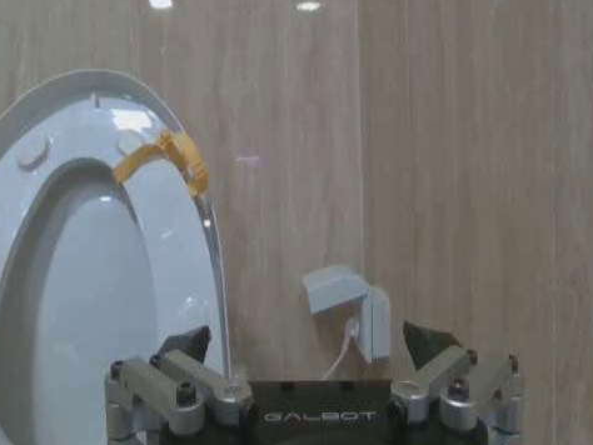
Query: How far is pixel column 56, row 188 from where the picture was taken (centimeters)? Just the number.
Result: 54.3
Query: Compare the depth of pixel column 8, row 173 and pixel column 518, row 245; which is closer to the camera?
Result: pixel column 518, row 245
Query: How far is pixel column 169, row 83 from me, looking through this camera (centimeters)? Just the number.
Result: 81.8
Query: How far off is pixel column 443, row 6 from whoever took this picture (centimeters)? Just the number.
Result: 54.5
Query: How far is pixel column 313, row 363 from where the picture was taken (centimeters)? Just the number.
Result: 88.2
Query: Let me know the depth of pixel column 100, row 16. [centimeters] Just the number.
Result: 79.2
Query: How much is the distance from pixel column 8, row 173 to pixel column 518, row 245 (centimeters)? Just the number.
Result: 62.4
